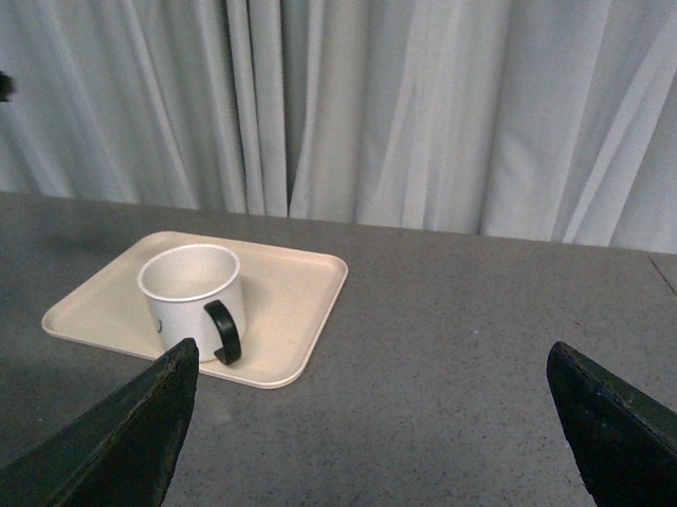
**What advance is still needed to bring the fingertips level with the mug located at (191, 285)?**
0.298 m

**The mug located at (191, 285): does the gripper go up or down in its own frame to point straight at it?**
down

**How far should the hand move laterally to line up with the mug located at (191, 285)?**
left 0.166 m

